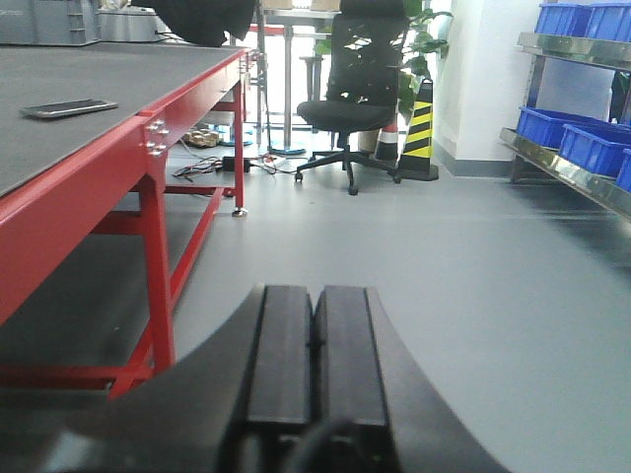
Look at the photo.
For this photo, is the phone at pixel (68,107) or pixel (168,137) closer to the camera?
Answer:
The phone at pixel (68,107).
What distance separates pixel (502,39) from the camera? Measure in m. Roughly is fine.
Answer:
3.0 meters.
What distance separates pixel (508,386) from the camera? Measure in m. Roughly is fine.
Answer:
1.4 meters.
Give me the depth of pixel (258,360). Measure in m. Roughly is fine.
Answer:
0.1 meters.
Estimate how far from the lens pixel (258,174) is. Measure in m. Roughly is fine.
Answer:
3.2 meters.
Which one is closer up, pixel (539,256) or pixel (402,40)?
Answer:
Pixel (539,256).
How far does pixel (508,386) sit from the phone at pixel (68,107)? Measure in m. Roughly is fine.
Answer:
1.3 meters.
